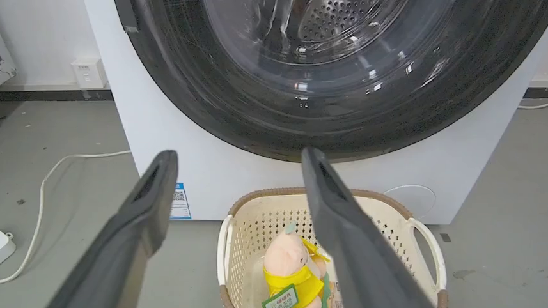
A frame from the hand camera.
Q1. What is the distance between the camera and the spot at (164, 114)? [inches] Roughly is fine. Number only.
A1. 19

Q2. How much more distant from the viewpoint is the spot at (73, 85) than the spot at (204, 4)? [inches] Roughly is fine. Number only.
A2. 27

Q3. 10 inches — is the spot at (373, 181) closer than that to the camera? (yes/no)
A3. no

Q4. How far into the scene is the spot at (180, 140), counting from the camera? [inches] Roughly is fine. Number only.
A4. 20

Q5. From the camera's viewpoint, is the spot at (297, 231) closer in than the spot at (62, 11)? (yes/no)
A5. yes

